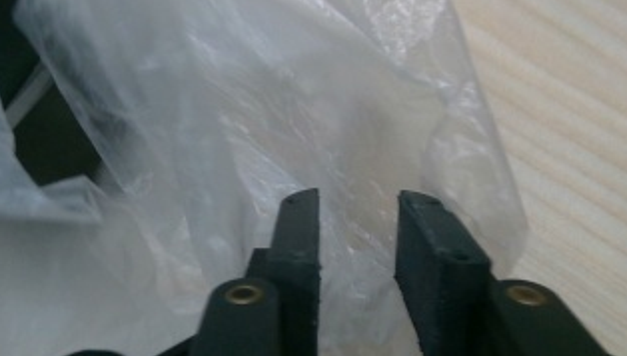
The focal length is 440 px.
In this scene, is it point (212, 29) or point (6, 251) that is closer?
point (6, 251)

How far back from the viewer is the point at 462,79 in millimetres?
138

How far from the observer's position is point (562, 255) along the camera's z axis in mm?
130

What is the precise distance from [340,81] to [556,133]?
2.88 inches

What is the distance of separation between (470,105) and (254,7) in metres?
0.075

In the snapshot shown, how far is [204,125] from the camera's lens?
130mm

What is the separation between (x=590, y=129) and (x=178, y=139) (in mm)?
131

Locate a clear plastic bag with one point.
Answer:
(198, 89)

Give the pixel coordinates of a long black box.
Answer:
(48, 131)

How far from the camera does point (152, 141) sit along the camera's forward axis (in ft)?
0.421

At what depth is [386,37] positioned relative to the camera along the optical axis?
14.0 centimetres

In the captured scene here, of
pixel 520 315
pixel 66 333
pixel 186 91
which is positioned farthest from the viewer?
pixel 186 91

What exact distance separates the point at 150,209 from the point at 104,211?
1.4 cm

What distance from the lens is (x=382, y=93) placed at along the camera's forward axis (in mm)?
131

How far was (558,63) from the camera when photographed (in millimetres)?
148

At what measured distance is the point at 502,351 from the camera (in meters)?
0.062

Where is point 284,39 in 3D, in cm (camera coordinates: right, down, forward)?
(-0.9, -4.3, 13.8)

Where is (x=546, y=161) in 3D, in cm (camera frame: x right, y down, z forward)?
(7.5, -0.5, 13.8)

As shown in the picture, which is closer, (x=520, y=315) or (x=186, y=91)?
(x=520, y=315)
